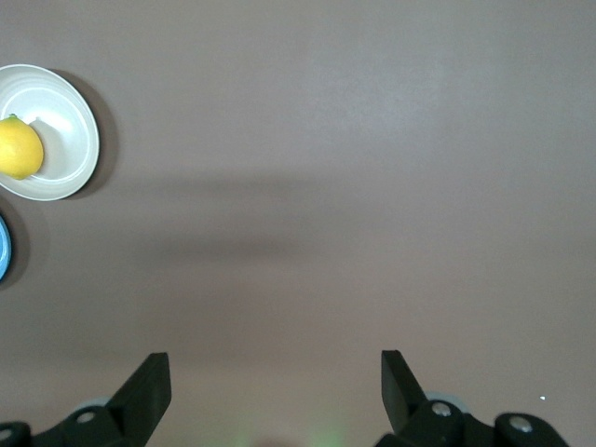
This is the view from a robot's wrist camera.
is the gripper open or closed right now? it's open, with its two fingers spread wide apart.
Give me the depth of the yellow lemon at pixel x=19, y=146. 52 cm
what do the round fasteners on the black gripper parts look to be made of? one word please metal
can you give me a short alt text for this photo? lemon in a white dish beside a robot gripper
How much distance separates the camera from the point at pixel x=69, y=127? 55 cm
